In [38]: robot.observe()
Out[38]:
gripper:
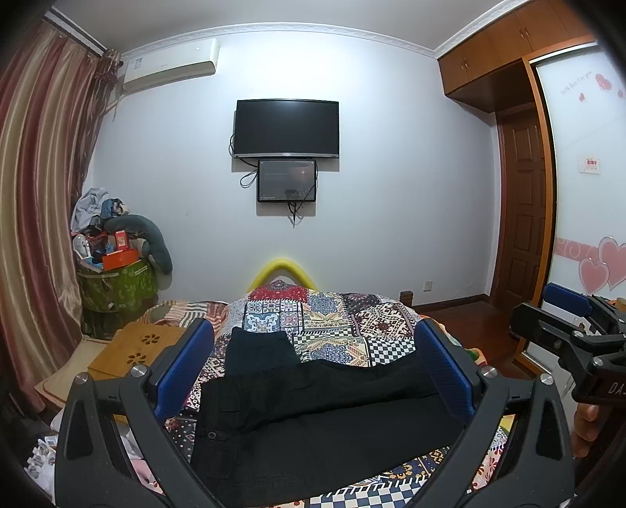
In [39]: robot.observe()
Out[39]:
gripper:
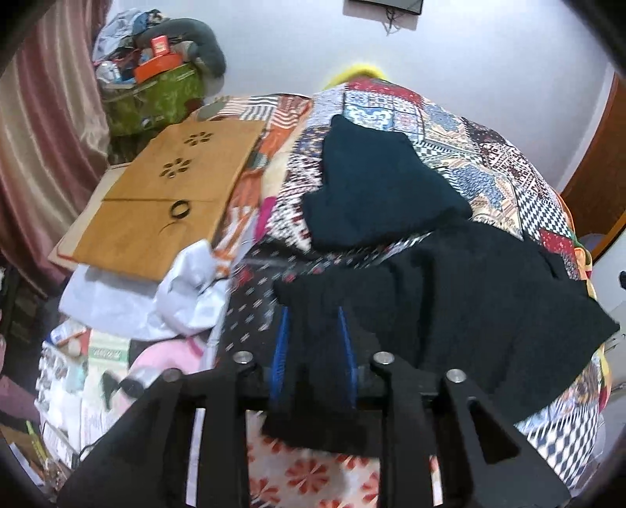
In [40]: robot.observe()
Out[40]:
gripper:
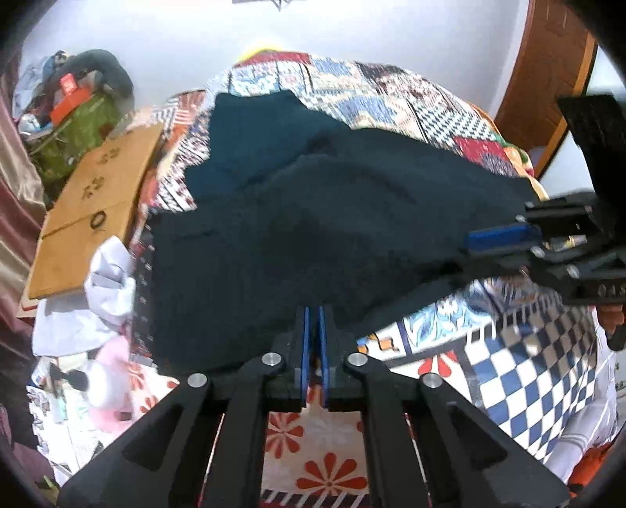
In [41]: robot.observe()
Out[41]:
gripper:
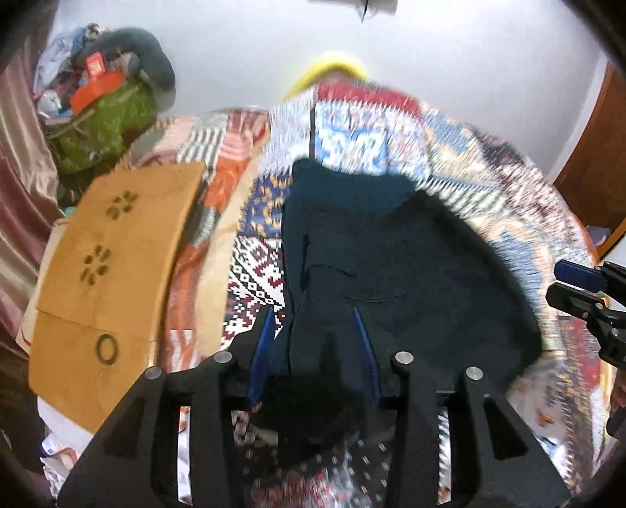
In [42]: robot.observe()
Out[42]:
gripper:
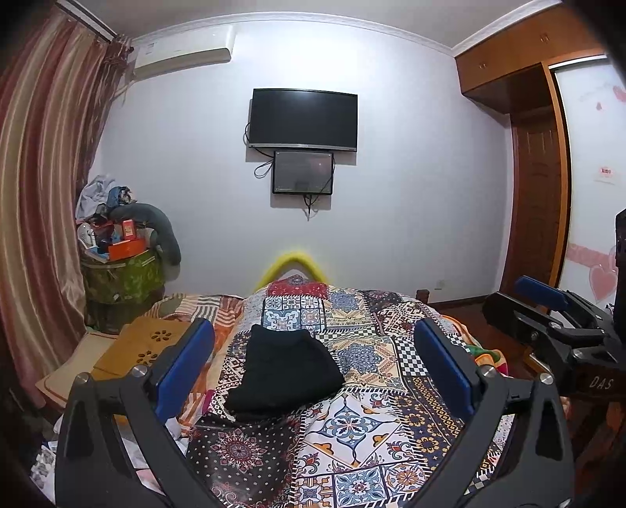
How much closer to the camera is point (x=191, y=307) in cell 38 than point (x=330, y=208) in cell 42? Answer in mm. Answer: 581
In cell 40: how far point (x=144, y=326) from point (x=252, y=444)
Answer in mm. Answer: 227
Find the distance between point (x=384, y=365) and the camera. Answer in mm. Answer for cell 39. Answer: 73
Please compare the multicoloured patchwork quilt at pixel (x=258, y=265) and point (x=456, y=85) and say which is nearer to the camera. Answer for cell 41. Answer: multicoloured patchwork quilt at pixel (x=258, y=265)
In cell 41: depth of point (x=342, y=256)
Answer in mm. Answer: 261
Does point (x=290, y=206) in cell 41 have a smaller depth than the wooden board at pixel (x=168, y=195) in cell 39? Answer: Yes
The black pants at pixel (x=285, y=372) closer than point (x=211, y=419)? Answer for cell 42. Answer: No
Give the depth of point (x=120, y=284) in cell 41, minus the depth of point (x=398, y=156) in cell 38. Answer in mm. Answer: -1418
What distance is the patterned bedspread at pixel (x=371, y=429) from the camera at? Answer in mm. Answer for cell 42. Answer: 321
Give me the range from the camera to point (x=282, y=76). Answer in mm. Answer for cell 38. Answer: 1429
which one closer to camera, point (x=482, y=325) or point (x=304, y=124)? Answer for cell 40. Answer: point (x=482, y=325)
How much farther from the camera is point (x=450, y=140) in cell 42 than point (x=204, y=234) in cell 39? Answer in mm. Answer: 1269
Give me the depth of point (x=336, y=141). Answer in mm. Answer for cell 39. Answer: 441
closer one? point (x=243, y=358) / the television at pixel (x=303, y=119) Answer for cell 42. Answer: point (x=243, y=358)
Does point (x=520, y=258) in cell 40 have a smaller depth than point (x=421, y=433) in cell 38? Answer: Yes
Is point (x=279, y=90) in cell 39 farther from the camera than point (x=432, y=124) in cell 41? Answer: Yes
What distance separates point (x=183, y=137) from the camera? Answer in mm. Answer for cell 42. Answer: 1381
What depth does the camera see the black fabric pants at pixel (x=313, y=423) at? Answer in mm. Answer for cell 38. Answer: 352
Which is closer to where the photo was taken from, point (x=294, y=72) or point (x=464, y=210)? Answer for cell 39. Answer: point (x=464, y=210)
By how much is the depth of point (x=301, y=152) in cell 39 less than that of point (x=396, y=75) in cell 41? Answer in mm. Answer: 464
